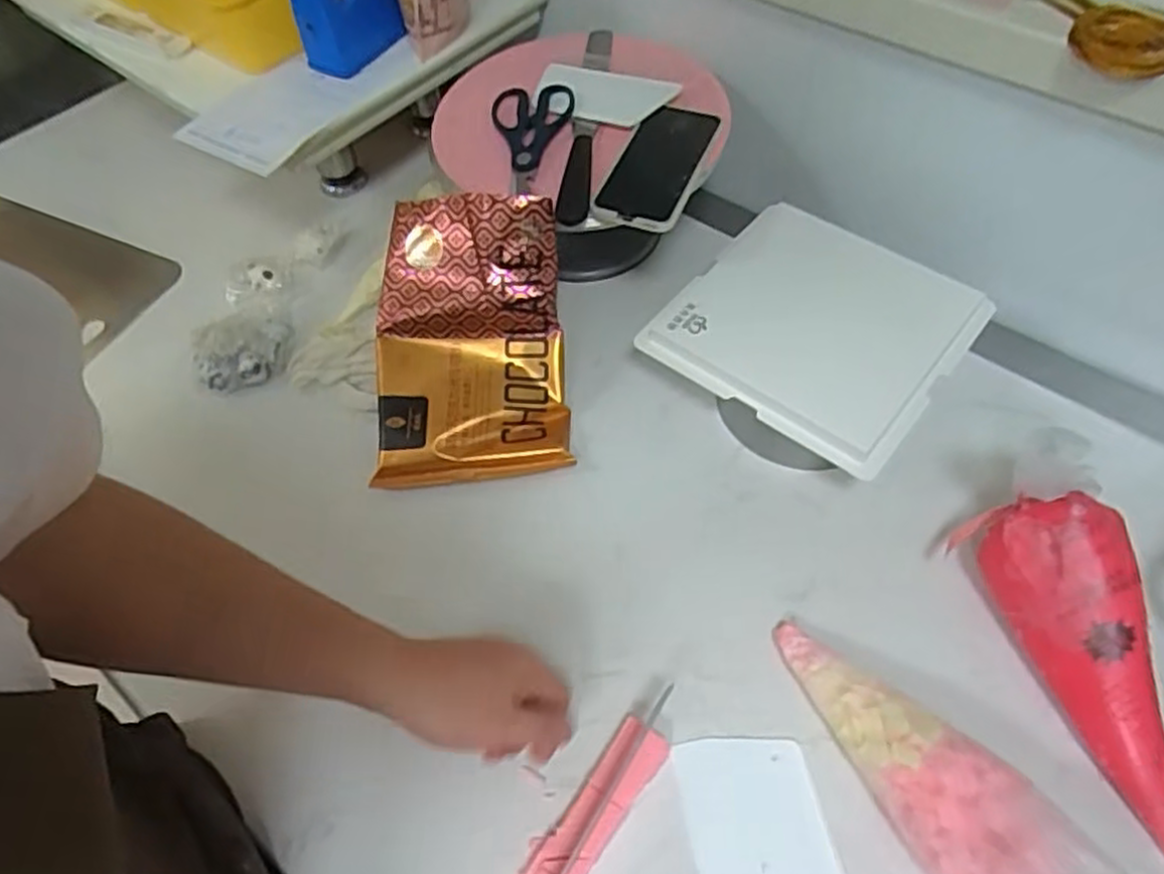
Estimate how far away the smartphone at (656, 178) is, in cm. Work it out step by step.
Opposite edges: (690, 110), (626, 225)
Real size across the view ≈ 12.5 cm
Apparent size = √((690 - 626)² + (225 - 110)²) = 132 px
Focal length ≈ 750 px
Depth = focal length × real size / apparent size = 750 × 12.5 / 132 = 71.0 cm
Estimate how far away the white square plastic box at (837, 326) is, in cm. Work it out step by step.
Opposite edges: (689, 282), (919, 417)
Real size across the view ≈ 24.5 cm
Apparent size = √((919 - 689)² + (417 - 282)²) = 267 px
Depth = focal length × real size / apparent size = 750 × 24.5 / 267 = 68.8 cm
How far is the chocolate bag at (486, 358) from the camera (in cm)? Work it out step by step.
Opposite edges: (473, 193), (473, 481)
Real size across the view ≈ 26.3 cm
Apparent size = 481 - 193 = 288 px
Depth = focal length × real size / apparent size = 750 × 26.3 / 288 = 68.5 cm
